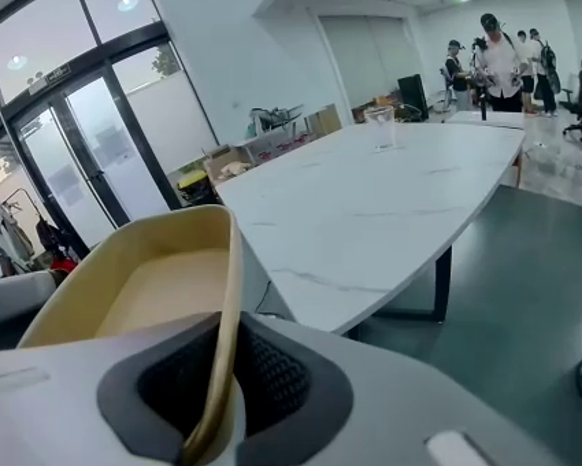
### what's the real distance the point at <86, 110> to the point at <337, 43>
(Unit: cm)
about 415 cm

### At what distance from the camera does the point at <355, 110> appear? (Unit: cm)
about 347 cm

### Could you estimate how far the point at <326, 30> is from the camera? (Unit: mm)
about 2736 mm

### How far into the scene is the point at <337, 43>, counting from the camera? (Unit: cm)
about 291 cm

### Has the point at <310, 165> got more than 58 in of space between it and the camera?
no

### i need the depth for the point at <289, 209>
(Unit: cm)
about 41 cm

